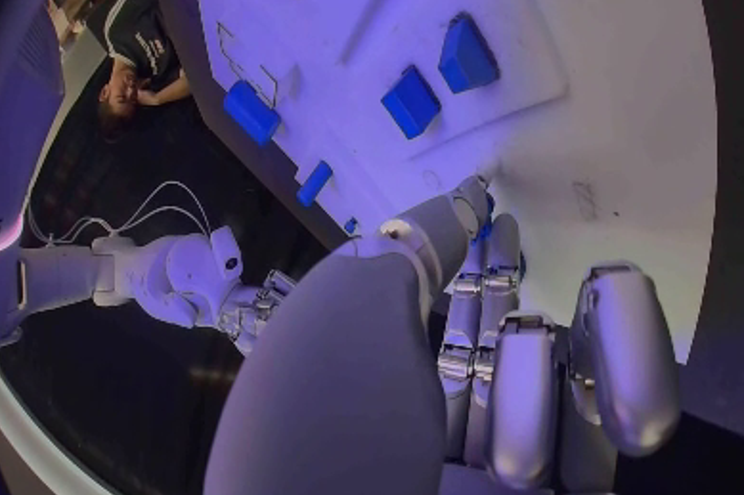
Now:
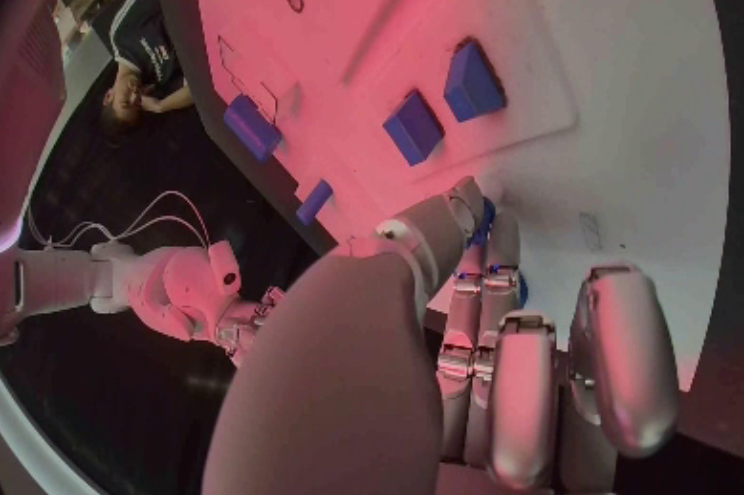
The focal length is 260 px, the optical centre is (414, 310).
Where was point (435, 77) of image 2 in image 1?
[430, 52]
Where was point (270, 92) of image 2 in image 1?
[270, 75]
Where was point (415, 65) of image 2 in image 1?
[411, 42]
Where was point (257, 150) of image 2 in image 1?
[256, 134]
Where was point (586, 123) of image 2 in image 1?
[576, 93]
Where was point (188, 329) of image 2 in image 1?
[191, 316]
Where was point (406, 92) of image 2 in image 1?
[403, 69]
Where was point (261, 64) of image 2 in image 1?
[260, 48]
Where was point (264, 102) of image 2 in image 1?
[264, 86]
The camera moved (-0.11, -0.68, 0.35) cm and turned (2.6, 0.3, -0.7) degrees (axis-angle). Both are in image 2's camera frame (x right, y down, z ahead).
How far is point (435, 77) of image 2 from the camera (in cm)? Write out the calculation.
Match in image 1: (430, 52)
Lens distortion: too large to triangulate
Depth ≈ 9.1 cm
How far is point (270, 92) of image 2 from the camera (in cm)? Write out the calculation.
Match in image 1: (270, 75)
Lens distortion: too large to triangulate
Depth ≈ 14.7 cm
